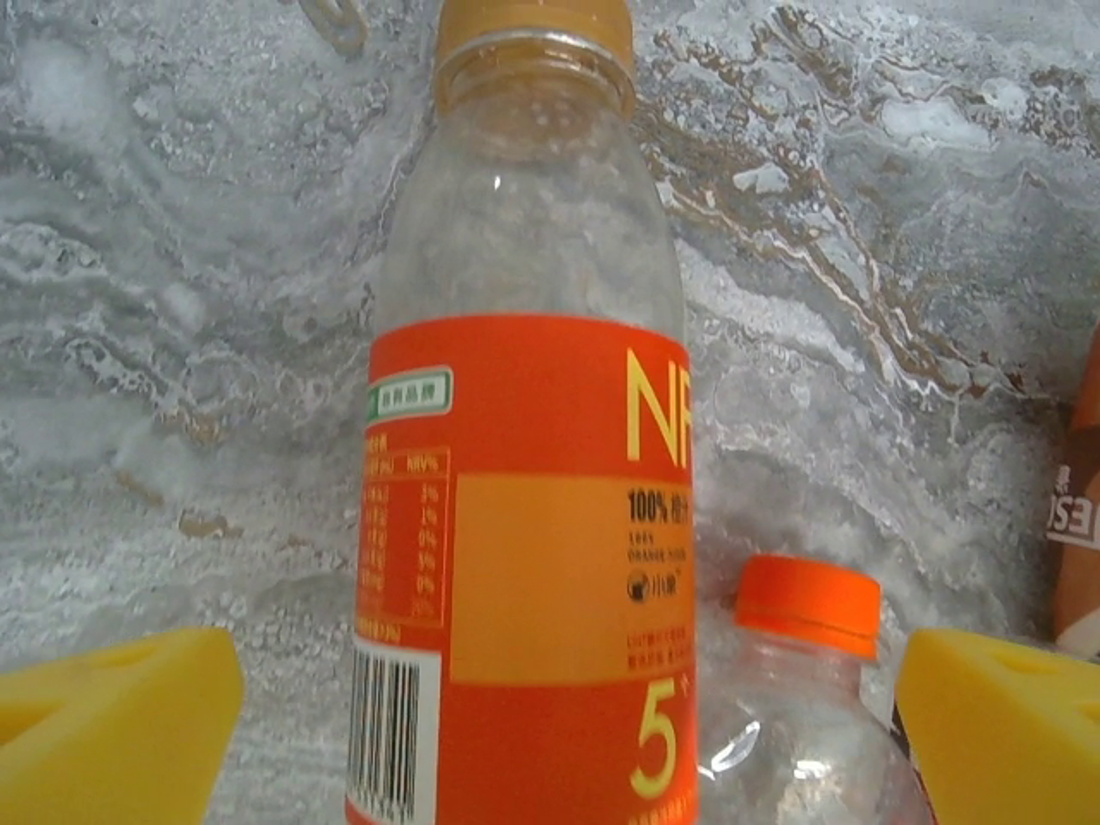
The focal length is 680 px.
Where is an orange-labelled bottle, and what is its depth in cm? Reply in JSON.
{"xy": [531, 569], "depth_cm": 9.2}
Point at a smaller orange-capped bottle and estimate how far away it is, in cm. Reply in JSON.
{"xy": [805, 621], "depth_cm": 14.0}
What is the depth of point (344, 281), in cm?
14.7
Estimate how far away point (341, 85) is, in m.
0.149
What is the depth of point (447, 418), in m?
0.097
